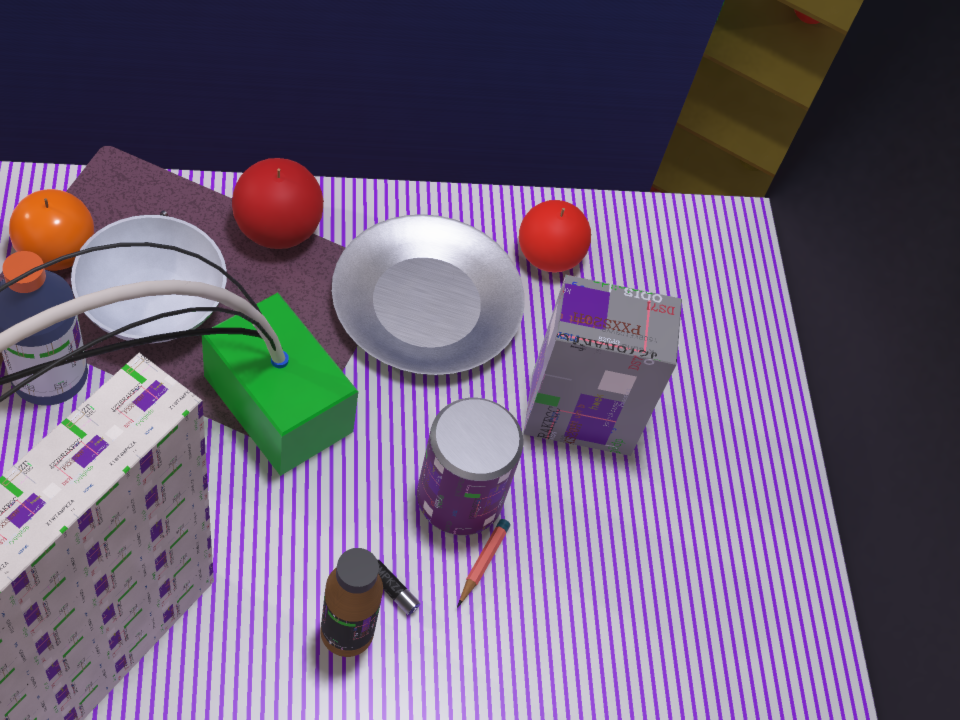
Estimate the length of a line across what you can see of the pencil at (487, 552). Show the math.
True size ~ 8.6 cm
Edges: (457, 607), (506, 520)
Size in the image = sqrt((506 - 457)**2 + (607 - 520)**2) = 100 px
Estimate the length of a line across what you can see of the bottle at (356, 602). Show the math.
True size ~ 4.0 cm
Edges: (324, 599), (379, 605)
Size in the image = sqrt((379 - 324)**2 + (605 - 599)**2) = 55 px
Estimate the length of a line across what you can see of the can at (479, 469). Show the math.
True size ~ 7.1 cm
Edges: (425, 452), (511, 480)
Size in the image = sqrt((511 - 425)**2 + (480 - 452)**2) = 90 px
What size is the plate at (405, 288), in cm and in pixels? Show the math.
True size ~ 17.6 cm
Edges: (334, 271), (521, 317)
Size in the image = sqrt((521 - 334)**2 + (317 - 271)**2) = 193 px
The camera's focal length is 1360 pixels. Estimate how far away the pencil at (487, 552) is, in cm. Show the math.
Distance = focal length * true size / size in the image = 1360 * 8.6 / 100 = 117.0 cm
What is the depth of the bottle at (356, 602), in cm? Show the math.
Distance = focal length * true size / size in the image = 1360 * 4.0 / 55 = 98.9 cm
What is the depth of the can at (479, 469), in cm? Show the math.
Distance = focal length * true size / size in the image = 1360 * 7.1 / 90 = 107.3 cm
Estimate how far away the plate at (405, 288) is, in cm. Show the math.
Distance = focal length * true size / size in the image = 1360 * 17.6 / 193 = 124.0 cm
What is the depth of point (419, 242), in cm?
127.7
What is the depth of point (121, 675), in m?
1.026
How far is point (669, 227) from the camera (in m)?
1.342
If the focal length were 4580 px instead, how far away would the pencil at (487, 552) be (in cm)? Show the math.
Distance = focal length * true size / size in the image = 4580 * 8.6 / 100 = 393.9 cm
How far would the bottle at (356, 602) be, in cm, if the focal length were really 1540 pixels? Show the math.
Distance = focal length * true size / size in the image = 1540 * 4.0 / 55 = 112.0 cm
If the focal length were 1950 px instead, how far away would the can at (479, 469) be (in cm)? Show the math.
Distance = focal length * true size / size in the image = 1950 * 7.1 / 90 = 153.8 cm
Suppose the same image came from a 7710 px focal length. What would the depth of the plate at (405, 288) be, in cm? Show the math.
Distance = focal length * true size / size in the image = 7710 * 17.6 / 193 = 703.1 cm
